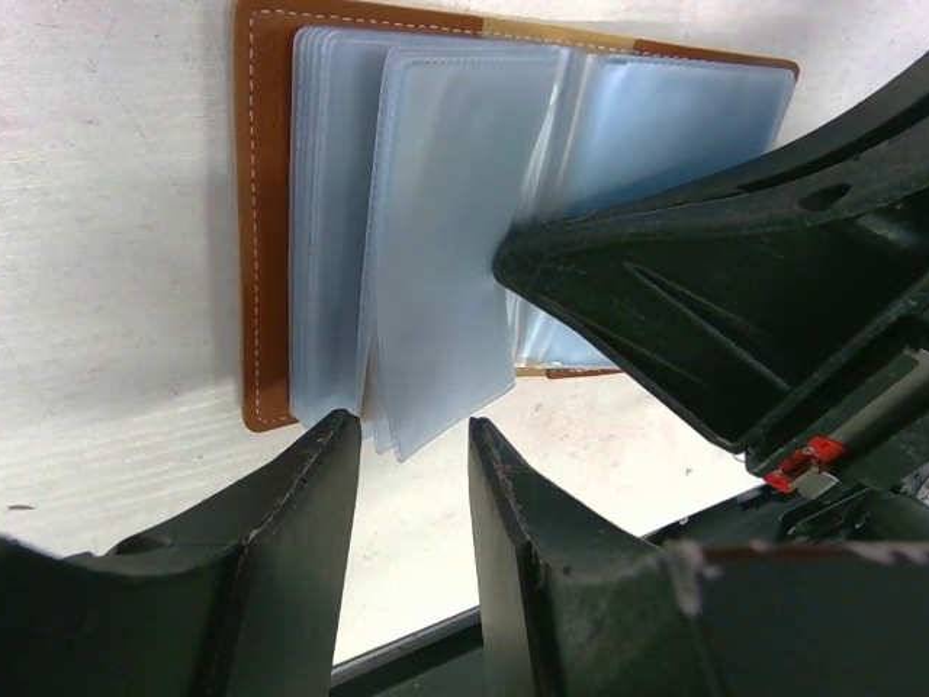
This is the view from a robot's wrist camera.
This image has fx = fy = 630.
> Suppose the card holder at pixel column 264, row 218 gets nudged to the right in the picture; would it end up more centred?
Options: no | yes
yes
> After spinning the image a half circle, would the card holder at pixel column 264, row 218 lie left or right of centre?
Options: left | right
right
